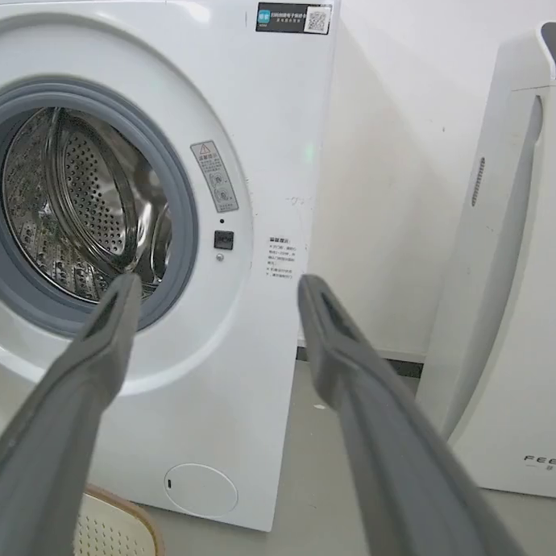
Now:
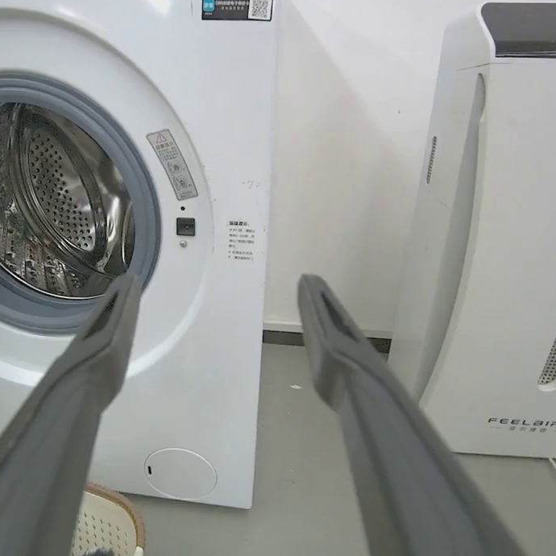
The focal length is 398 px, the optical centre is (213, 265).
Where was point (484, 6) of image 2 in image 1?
[544, 26]
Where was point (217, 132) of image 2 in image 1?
[263, 146]
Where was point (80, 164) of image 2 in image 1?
[115, 169]
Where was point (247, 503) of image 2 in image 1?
[267, 526]
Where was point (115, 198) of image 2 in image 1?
[147, 204]
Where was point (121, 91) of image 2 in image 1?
[167, 100]
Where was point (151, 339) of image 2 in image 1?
[182, 350]
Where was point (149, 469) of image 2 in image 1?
[169, 483]
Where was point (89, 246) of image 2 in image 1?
[119, 250]
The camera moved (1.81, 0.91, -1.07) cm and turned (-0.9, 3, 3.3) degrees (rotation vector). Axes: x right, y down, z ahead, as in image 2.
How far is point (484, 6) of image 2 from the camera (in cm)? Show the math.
In image 1: (544, 26)
Lens distortion: too large to triangulate
Depth ≈ 54.1 cm
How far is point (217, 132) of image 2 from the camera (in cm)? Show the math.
In image 1: (263, 146)
Lens distortion: small
Corrected for the turn = (263, 146) rotated by (0.9, -3, -3.3) degrees = (235, 138)
Parallax in x = 235 - 217 = 18 px
Pixels from centre = 235 - 213 = 22 px
Depth = (focal length × move right - pixels from centre × move ahead) / parallax = (398 × 1.81 - 22 × (-1.07)) / 18 = (720.38 - (-23.54)) / 18 = 743.92 / 18 = 41.3 cm
